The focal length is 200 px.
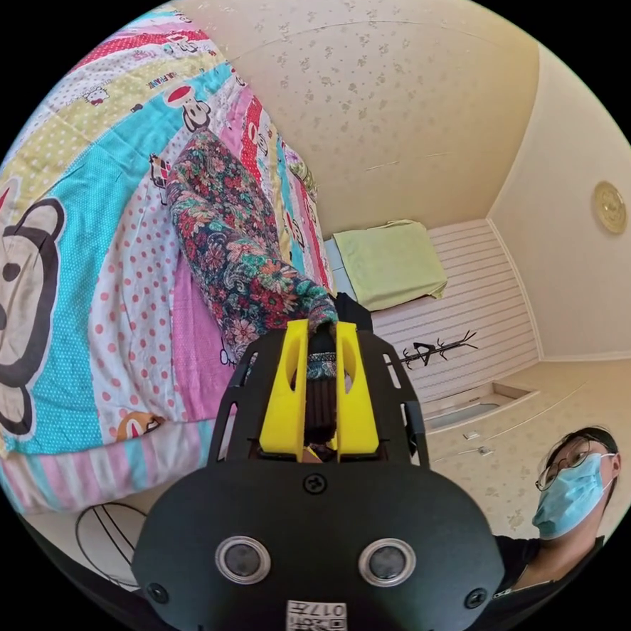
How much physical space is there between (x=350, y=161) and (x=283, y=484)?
1.72 m

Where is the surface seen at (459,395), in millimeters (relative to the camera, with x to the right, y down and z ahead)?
(1523, 826, 1683)

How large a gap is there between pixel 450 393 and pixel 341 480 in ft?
7.50

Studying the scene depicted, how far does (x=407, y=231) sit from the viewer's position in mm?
1856

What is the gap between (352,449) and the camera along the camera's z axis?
0.06m

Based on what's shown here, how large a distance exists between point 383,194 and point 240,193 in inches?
64.64

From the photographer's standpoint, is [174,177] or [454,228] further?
[454,228]

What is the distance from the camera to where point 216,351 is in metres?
0.24

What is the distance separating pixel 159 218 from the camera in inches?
7.80

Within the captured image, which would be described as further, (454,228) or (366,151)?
(454,228)

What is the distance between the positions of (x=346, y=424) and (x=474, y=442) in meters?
1.40

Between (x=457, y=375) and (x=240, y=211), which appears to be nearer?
(x=240, y=211)

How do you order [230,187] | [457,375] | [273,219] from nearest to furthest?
[230,187], [273,219], [457,375]

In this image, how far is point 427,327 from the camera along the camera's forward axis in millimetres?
1892

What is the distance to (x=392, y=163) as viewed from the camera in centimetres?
126.6

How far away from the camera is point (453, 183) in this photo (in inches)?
54.54

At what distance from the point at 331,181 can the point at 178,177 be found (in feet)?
4.90

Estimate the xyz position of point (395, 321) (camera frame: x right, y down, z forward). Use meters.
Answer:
(0.836, 0.060, 2.022)

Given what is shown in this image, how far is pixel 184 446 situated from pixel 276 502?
0.615ft

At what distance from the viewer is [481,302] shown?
172.0 centimetres

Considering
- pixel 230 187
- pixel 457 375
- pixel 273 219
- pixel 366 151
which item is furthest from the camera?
pixel 457 375

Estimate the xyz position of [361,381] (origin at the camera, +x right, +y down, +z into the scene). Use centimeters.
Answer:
(1.9, 2.8, 8.2)

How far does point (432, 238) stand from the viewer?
1985 mm
